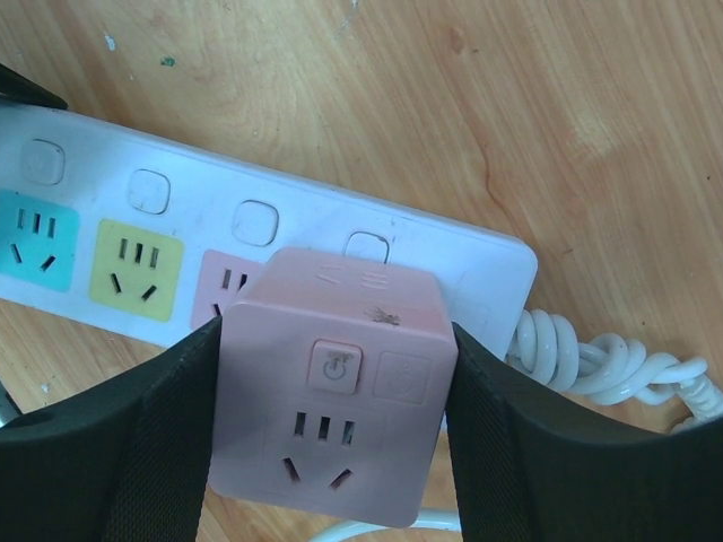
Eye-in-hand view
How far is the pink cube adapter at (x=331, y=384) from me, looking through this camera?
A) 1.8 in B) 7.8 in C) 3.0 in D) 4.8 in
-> D
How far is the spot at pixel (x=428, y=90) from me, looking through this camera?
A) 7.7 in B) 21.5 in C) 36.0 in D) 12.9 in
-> A
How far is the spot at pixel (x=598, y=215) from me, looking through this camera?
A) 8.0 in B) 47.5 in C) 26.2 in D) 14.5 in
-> A
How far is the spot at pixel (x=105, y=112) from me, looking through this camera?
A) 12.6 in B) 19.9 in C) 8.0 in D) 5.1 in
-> C
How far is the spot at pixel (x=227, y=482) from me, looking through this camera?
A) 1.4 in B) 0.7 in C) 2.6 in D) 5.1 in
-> D
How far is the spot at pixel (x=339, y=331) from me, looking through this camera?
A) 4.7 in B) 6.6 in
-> A
